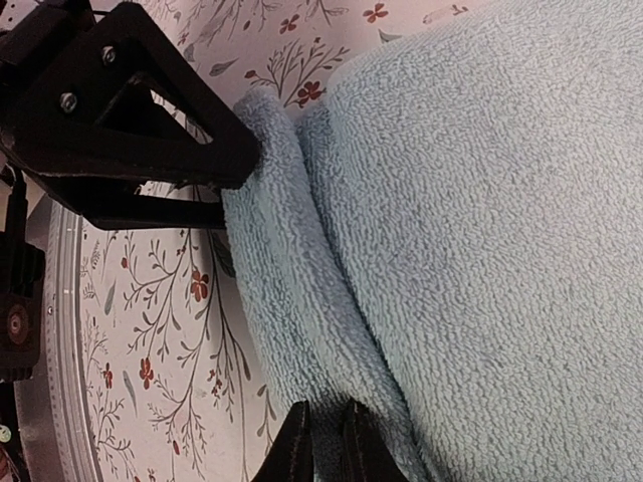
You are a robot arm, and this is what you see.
Along the camera's viewing axis, the thick lip at <292, 291> is 3.8 in out.
Along the camera's viewing axis, the spot at <314, 315> is 3.6 in out.
Along the camera's viewing axis, the spot at <101, 315> is 8.6 in out.
